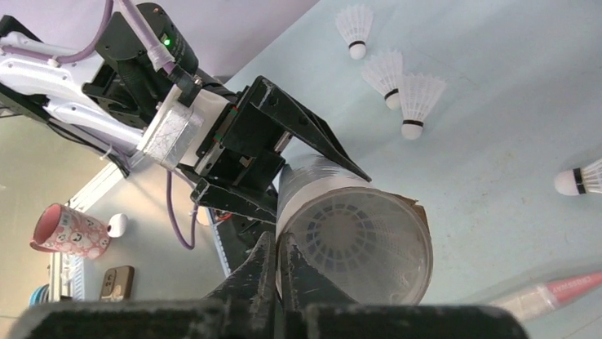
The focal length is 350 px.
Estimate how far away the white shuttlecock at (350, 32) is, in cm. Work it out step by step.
Actual size ≈ 4.9 cm
Opposite edges: (339, 32), (369, 32)
Size in the image = 369 − 339 = 30 px
Distance = focal length × actual size ÷ size in the image = 350 × 4.9 ÷ 30 = 57.2 cm
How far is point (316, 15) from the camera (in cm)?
69.0
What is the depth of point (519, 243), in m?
0.364
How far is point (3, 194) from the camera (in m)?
1.437
